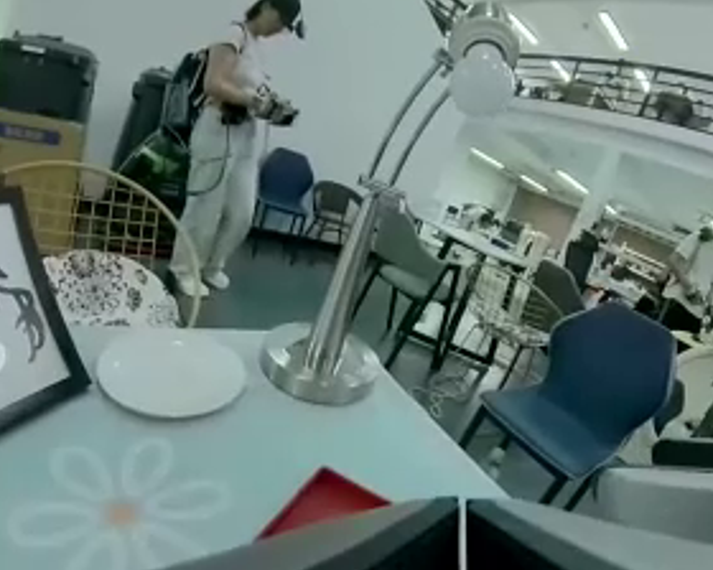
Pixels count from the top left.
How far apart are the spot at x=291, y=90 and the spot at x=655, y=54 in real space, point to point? 430 cm.
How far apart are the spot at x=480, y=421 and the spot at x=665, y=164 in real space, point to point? 389 cm.
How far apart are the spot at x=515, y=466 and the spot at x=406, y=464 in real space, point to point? 138 cm.
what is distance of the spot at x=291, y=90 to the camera 284 cm.
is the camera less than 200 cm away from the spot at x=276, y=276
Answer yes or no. No.
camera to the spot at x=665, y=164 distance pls 310 cm.
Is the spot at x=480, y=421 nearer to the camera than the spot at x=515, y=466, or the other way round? The spot at x=480, y=421.
